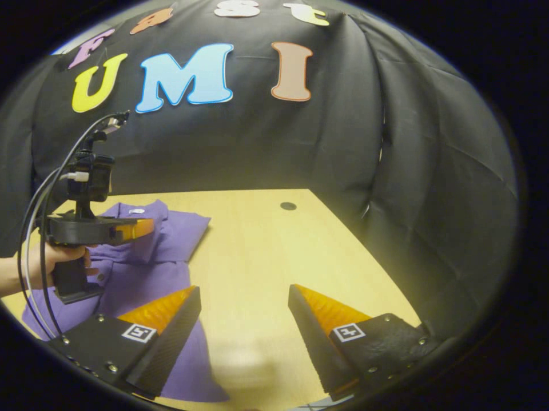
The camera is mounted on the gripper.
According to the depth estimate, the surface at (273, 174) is 68.9 cm from the camera.
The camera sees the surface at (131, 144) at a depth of 47.1 cm.
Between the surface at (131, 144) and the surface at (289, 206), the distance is 61.1 cm.
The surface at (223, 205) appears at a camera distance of 54.1 cm.
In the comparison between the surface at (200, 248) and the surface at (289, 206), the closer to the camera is the surface at (200, 248).
